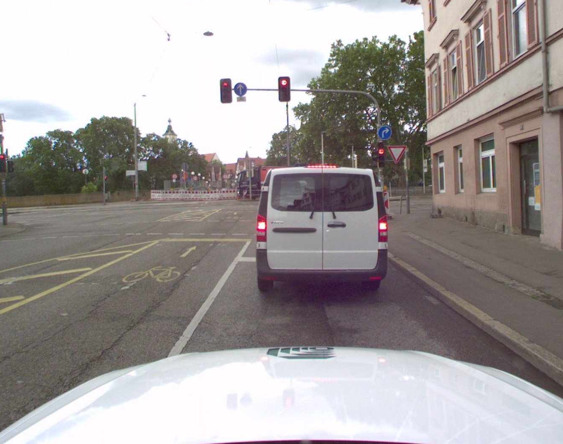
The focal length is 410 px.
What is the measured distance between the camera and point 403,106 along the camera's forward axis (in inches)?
1754

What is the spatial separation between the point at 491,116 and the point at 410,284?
7891 millimetres

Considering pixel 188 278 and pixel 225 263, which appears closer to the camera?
pixel 188 278

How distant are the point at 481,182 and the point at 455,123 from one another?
2.85m

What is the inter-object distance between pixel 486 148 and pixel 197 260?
1034cm

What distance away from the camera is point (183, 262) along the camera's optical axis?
8.79 meters

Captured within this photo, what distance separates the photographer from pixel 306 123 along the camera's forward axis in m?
43.1

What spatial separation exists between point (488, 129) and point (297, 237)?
9.71 metres

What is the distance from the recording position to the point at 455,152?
51.6 ft

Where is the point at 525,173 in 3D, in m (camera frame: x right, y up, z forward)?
(6.58, 1.29, 10.71)

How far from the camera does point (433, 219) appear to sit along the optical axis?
16.3 meters

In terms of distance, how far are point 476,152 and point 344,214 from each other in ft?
33.4

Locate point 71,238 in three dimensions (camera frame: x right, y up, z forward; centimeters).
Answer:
(-662, -48, 1327)

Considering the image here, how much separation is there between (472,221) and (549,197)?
4914 mm

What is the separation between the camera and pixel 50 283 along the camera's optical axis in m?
7.07

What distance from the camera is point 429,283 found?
629cm

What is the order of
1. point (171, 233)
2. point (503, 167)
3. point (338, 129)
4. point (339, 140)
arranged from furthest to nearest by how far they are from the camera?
point (339, 140)
point (338, 129)
point (171, 233)
point (503, 167)

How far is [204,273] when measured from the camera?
7.67 m

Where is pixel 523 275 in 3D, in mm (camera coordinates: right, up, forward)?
(4042, -868, 6773)

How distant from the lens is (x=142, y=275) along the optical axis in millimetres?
7507

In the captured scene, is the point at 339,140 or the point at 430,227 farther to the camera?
the point at 339,140

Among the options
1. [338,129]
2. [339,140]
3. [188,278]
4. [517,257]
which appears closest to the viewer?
[188,278]

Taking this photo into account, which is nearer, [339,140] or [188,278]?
[188,278]
